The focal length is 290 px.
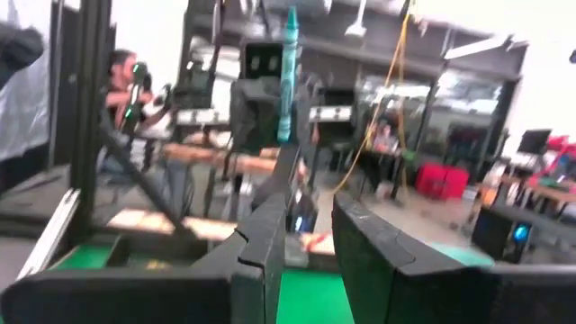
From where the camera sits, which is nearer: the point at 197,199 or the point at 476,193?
the point at 197,199

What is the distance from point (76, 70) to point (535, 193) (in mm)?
4176

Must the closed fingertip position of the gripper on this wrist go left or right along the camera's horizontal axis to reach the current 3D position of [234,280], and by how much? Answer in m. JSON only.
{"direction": "left", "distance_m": 0.017}

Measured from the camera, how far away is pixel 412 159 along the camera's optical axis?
4910 millimetres

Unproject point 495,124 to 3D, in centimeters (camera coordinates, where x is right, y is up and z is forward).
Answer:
(336.1, 55.7, 465.0)

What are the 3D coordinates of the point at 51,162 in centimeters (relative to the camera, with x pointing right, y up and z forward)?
(-247.3, -3.3, 306.0)

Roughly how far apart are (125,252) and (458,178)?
5.429 metres

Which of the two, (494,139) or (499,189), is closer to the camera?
(499,189)

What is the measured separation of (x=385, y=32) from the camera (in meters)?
4.535

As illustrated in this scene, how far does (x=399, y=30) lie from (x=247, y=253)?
521.4cm

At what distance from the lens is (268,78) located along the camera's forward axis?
0.993 feet

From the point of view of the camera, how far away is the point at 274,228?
77 mm

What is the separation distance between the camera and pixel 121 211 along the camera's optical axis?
71.5 cm

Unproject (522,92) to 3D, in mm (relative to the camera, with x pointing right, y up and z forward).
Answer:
(3454, 979, 4227)

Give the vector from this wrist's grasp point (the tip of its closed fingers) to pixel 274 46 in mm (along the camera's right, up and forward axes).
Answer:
(-22, 132, 185)

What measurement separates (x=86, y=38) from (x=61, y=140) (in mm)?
3393

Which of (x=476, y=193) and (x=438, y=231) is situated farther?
(x=476, y=193)

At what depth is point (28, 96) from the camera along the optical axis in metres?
2.537

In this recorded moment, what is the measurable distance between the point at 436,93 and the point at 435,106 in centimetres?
21.4

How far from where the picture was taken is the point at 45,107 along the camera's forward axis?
279.5 cm

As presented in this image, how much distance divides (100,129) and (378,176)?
4.541 metres

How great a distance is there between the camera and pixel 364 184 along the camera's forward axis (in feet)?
15.522

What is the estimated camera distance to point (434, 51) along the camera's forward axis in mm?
4549

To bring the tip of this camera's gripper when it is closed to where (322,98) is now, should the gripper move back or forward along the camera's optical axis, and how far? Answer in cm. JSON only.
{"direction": "forward", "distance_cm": 19.9}

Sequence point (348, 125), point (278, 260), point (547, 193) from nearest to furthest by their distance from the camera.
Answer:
point (278, 260), point (348, 125), point (547, 193)

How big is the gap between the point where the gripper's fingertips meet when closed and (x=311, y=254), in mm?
553

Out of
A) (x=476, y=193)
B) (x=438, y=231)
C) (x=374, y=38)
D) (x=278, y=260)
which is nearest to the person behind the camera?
(x=278, y=260)
